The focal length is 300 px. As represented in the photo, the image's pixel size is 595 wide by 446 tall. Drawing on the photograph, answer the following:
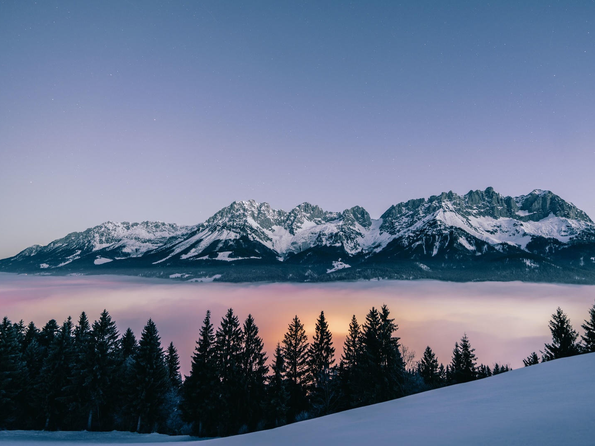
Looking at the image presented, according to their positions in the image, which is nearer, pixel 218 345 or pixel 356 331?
pixel 218 345

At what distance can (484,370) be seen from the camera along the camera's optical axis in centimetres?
5830

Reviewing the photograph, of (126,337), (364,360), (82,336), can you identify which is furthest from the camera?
(126,337)

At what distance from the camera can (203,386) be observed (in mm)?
45155

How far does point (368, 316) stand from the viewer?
42.5m

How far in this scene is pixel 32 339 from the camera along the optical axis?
58004 millimetres

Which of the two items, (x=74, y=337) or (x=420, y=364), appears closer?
(x=74, y=337)

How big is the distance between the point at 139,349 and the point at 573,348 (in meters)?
66.4

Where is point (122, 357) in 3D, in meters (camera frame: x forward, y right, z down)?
(48.80, -25.73, 20.45)

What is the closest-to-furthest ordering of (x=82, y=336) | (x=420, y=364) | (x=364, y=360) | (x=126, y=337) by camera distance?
(x=364, y=360), (x=82, y=336), (x=126, y=337), (x=420, y=364)

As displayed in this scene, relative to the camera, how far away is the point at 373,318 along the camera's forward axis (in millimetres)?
42271

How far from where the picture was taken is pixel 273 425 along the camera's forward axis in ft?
145

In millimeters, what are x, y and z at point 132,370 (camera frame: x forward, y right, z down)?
(44984, -22339, 20653)

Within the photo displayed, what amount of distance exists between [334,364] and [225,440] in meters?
52.8

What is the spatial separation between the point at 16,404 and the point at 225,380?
27946 millimetres

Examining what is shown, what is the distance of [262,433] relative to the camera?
1195cm

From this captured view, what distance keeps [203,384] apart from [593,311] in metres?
62.2

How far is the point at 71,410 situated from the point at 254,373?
2446 cm

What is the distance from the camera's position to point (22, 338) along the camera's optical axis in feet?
200

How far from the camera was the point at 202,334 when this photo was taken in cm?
4823

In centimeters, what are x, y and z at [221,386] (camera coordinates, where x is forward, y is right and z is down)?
(4542, -1052, 2391)

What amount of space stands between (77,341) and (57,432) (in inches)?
546

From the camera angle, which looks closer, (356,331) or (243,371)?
(243,371)
